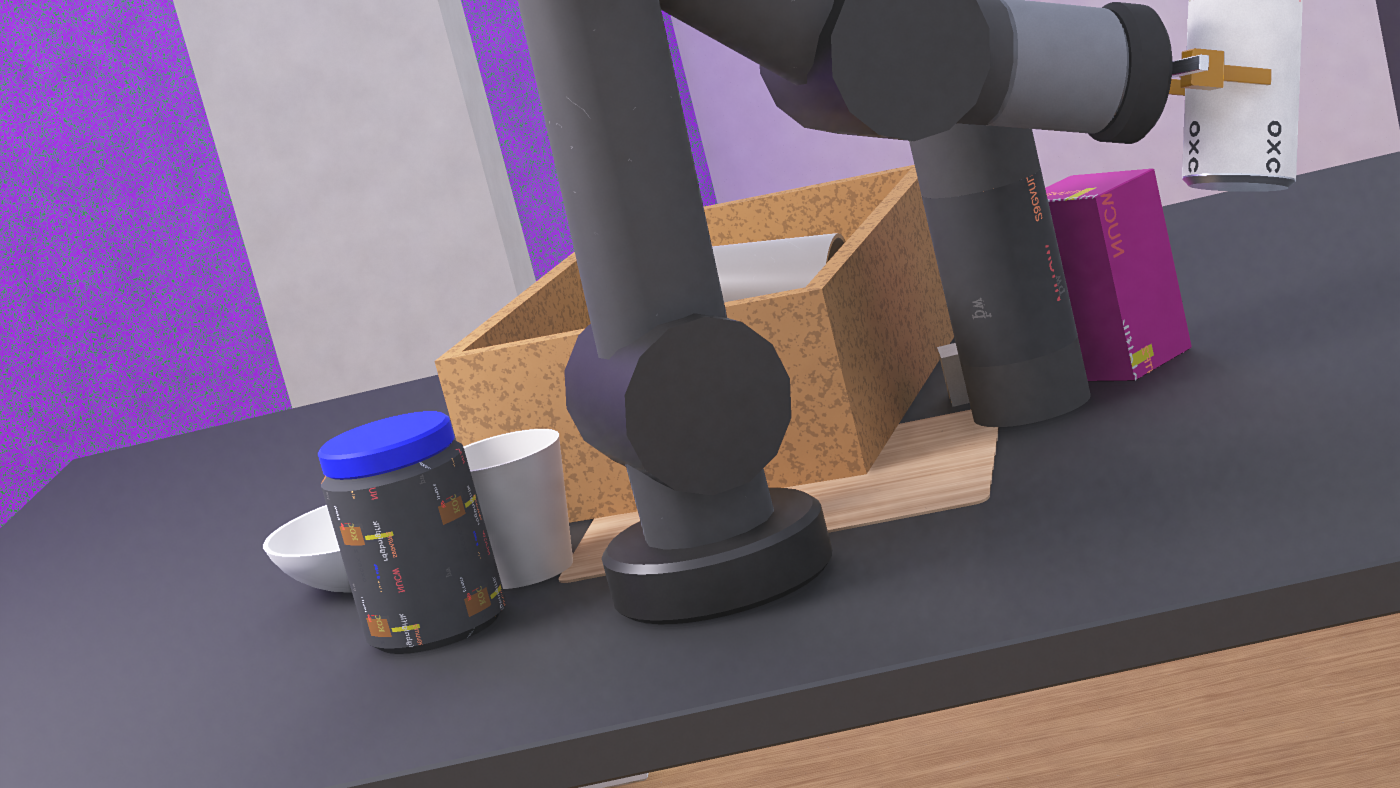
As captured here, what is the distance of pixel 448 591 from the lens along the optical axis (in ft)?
4.898

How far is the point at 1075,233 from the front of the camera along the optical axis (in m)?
1.679

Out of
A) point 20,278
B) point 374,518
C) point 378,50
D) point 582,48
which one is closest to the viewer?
point 582,48

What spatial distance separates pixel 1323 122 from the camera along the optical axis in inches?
172.13

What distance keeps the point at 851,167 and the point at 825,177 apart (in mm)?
69

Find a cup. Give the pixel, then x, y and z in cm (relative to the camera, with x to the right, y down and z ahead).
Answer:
(523,504), at (-10.4, 6.5, 155.7)

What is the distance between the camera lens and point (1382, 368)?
1577 millimetres

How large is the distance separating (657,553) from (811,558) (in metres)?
0.084

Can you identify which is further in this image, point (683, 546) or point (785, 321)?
point (785, 321)

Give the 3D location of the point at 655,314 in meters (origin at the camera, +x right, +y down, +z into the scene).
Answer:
(-0.024, -0.043, 1.410)

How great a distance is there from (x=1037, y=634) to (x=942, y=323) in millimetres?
631

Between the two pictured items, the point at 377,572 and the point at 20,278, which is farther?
the point at 20,278

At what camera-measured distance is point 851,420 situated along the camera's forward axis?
1.618 m

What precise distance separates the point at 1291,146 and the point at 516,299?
55.6cm

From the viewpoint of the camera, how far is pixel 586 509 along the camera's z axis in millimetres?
1682

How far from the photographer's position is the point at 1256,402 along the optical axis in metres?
1.573

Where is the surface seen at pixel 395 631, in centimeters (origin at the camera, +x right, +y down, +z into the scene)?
(-17.3, 13.5, 149.8)

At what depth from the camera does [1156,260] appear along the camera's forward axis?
170.4 cm
